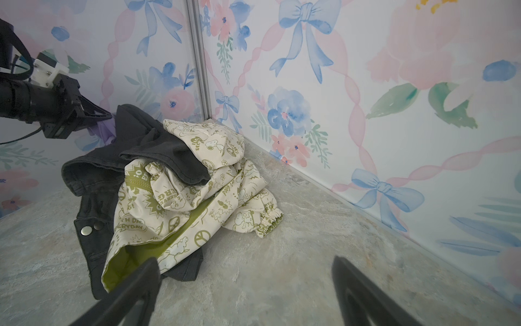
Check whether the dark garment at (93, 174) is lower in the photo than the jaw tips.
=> no
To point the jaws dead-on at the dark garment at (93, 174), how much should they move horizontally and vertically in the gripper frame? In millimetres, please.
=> left 286; down 86
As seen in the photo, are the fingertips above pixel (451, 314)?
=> yes
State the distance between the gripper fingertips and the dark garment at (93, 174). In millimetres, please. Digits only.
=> 383
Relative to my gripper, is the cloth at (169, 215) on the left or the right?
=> left
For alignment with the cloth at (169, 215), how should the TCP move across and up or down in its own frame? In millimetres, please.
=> left 149; down 161
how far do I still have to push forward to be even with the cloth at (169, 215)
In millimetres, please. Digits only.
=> 218
